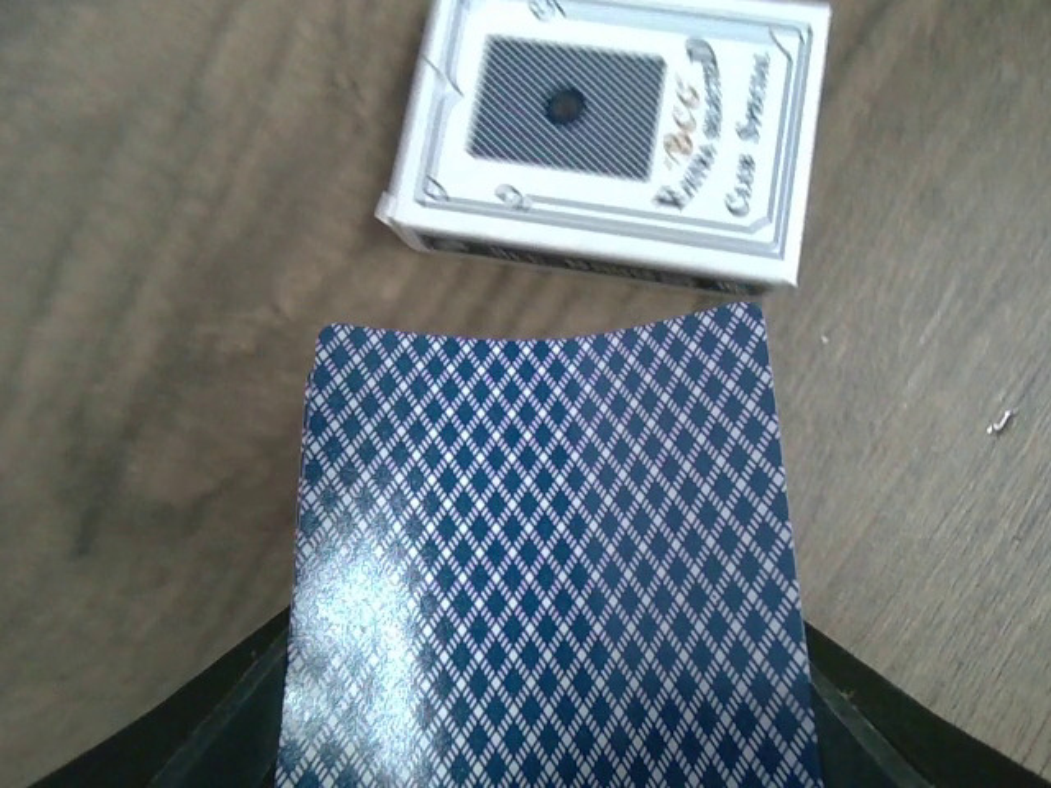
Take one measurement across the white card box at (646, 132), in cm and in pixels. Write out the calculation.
Physical span ≈ 8.9 cm
Opposite edges: (409, 101), (811, 154)
Apparent span = √((811 − 409)² + (154 − 101)²) = 405 px
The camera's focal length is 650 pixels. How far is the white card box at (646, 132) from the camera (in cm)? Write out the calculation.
Distance = focal length × physical span ÷ apparent span = 650 × 8.9 ÷ 405 = 14.3 cm
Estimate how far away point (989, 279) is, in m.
0.154
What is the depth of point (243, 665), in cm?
7.1
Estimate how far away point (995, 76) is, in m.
0.158
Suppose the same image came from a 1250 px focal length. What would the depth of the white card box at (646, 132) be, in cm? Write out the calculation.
Distance = focal length × physical span ÷ apparent span = 1250 × 8.9 ÷ 405 = 27.5 cm
